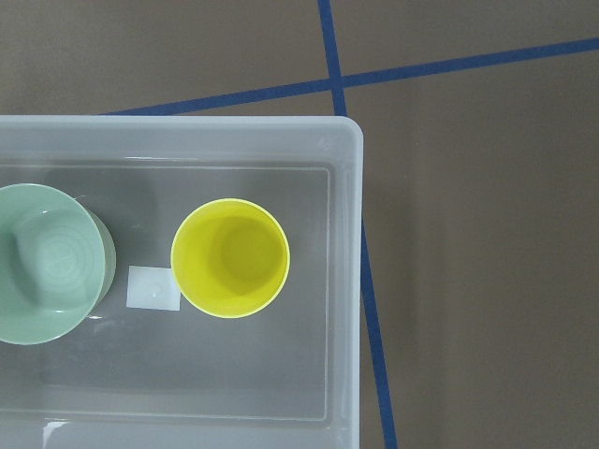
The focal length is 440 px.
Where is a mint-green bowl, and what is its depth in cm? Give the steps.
Location: (43, 266)
Edge pixels: (58, 190), (58, 338)
Span in pixels = 338 - 190 = 148 px
Real span ≈ 11.1 cm
Depth = focal length * real span / span in pixels = 440 * 11.1 / 148 = 33.0 cm
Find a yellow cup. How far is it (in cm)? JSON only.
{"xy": [230, 258], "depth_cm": 35.6}
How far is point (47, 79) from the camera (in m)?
0.373
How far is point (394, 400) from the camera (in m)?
0.355
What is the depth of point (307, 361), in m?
0.358
